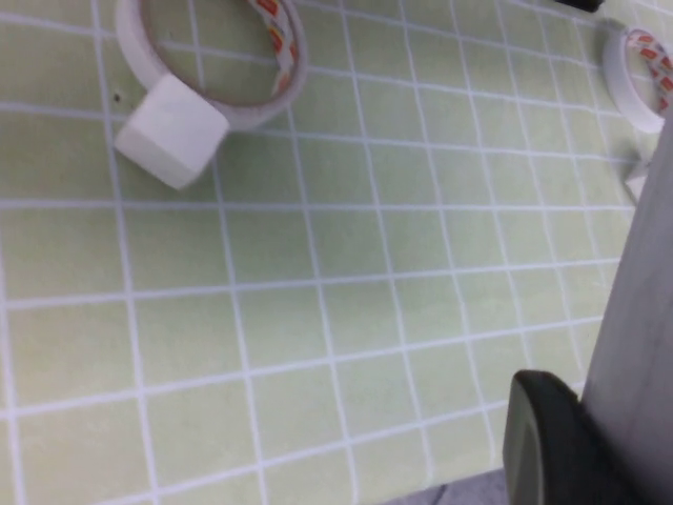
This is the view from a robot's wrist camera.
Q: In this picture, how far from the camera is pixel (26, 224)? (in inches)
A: Depth: 10.2 inches.
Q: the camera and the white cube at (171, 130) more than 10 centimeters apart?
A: yes
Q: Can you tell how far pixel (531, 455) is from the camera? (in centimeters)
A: It's roughly 9.4 centimeters from the lens.
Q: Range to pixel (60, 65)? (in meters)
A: The camera is 0.283 meters from pixel (60, 65).
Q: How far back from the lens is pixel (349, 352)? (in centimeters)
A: Roughly 35.5 centimeters from the viewpoint.
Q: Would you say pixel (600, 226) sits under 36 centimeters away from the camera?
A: no
